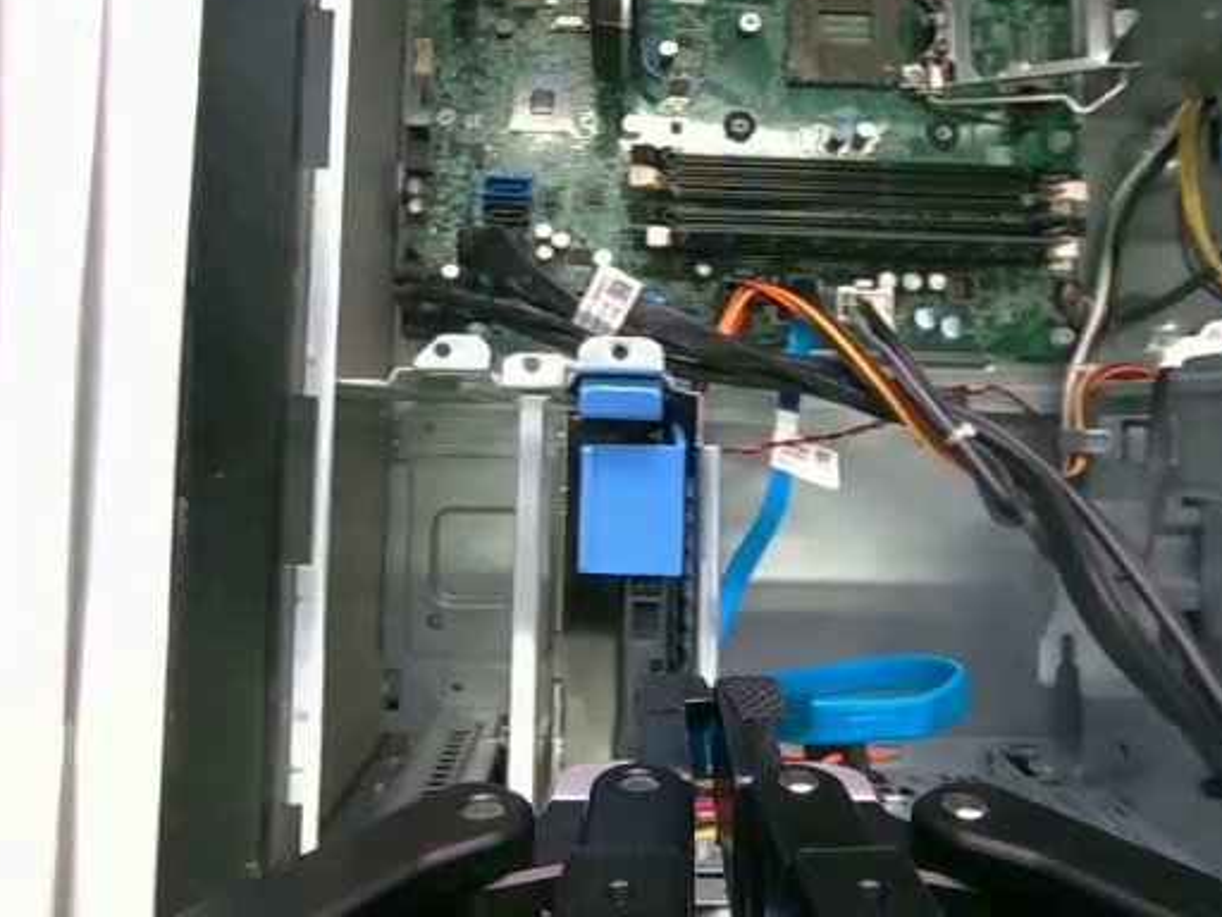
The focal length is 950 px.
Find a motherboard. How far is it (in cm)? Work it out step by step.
Position in the image: (676, 44)
Endpoints: (409, 65), (955, 65)
Span in pixels = 955 - 409 = 546 px
Actual span ≈ 19.8 cm
Depth = focal length × actual span / span in pixels = 950 × 19.8 / 546 = 34.5 cm
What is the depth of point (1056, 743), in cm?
34.6
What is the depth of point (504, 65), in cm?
34.1
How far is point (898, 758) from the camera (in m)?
0.34
